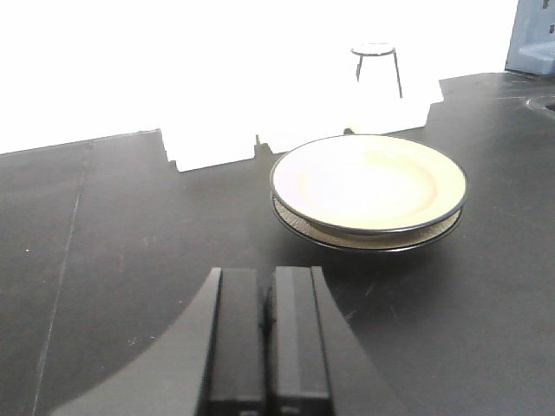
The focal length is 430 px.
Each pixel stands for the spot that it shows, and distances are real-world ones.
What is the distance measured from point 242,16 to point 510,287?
25.23 inches

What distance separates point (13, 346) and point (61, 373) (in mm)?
69

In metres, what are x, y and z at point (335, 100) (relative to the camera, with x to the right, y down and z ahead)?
(0.120, -0.156, 0.754)

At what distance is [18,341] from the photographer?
0.425 metres

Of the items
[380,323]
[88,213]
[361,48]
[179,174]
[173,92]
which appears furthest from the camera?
[173,92]

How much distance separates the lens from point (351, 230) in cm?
41.9

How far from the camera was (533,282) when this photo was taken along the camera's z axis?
1.442 ft

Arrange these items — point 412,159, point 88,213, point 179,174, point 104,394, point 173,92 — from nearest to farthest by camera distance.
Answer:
point 104,394, point 412,159, point 88,213, point 179,174, point 173,92

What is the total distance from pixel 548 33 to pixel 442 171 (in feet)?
2.290

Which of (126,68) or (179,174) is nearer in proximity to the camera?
(179,174)

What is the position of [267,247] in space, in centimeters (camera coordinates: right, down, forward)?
(0.1, 7.0, 51.8)

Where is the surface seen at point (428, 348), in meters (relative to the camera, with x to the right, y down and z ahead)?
(0.144, 0.141, 0.383)

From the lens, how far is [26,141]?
2.686ft

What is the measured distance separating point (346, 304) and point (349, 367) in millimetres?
363

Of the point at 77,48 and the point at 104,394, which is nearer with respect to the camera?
the point at 104,394

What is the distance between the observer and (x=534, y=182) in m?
0.593

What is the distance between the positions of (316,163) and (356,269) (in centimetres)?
15.9

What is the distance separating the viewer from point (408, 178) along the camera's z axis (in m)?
0.542

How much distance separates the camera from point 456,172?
50.0 cm

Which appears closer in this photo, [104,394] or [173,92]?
[104,394]

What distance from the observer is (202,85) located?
0.850 metres

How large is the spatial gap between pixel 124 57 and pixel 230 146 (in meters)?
0.283

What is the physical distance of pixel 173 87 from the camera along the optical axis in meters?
0.838
